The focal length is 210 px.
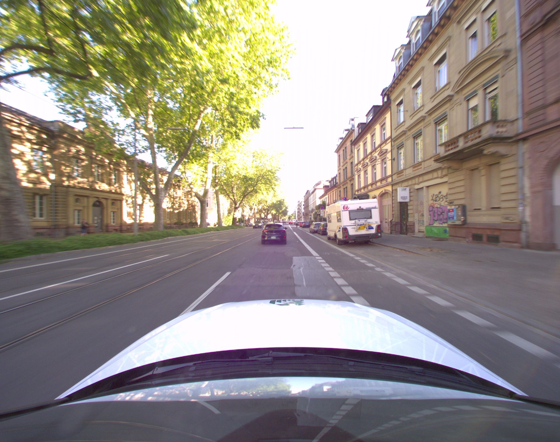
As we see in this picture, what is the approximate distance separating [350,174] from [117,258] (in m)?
30.5

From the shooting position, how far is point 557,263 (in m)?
6.05

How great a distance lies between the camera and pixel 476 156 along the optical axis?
34.2ft

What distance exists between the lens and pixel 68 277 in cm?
608

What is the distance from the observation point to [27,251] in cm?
949

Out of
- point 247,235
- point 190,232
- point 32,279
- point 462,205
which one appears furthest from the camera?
point 190,232

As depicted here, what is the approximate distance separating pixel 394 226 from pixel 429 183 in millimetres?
5542

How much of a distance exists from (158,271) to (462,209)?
14.2 metres

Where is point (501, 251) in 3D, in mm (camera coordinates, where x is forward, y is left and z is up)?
(8098, -8398, -1216)

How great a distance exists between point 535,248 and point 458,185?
15.0 feet

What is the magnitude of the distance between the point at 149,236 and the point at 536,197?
23497 mm

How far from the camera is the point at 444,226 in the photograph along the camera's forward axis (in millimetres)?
12935

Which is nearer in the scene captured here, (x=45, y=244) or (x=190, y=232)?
(x=45, y=244)

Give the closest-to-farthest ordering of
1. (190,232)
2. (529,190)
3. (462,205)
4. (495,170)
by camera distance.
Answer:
(529,190) → (495,170) → (462,205) → (190,232)

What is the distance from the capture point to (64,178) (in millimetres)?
21089

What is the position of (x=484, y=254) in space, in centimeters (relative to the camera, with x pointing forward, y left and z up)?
(794, -761, -129)

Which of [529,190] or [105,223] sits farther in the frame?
[105,223]

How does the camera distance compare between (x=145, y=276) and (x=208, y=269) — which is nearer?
(x=145, y=276)

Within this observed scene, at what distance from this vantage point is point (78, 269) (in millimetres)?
7067

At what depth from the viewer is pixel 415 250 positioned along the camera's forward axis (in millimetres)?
9419

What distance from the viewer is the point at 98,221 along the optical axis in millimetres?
25187

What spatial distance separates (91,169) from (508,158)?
115ft

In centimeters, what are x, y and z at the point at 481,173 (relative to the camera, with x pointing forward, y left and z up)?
(1026, -968, 223)
